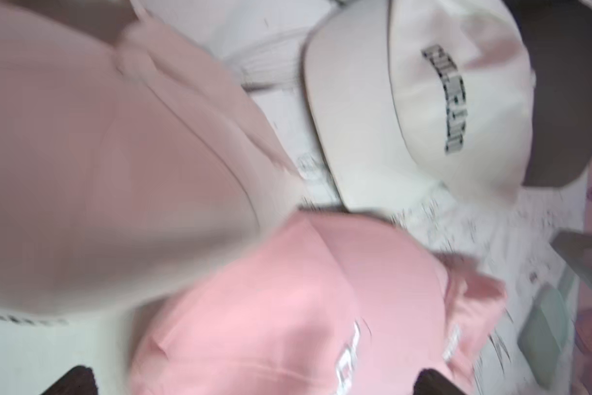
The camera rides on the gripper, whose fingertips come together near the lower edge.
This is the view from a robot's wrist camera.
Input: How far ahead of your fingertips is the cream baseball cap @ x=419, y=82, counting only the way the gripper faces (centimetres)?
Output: 22.1 centimetres.
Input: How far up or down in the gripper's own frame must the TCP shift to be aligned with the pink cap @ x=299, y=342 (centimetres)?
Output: Down: 6.7 centimetres.
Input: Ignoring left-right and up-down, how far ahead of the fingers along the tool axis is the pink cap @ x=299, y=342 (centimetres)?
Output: 7.3 centimetres.
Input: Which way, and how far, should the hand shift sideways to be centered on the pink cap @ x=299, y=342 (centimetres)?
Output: Right: 2.5 centimetres.
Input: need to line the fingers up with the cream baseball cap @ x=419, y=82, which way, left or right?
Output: Right.
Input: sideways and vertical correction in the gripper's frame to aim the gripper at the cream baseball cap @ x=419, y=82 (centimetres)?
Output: Right: 13.5 centimetres, then up: 4.8 centimetres.
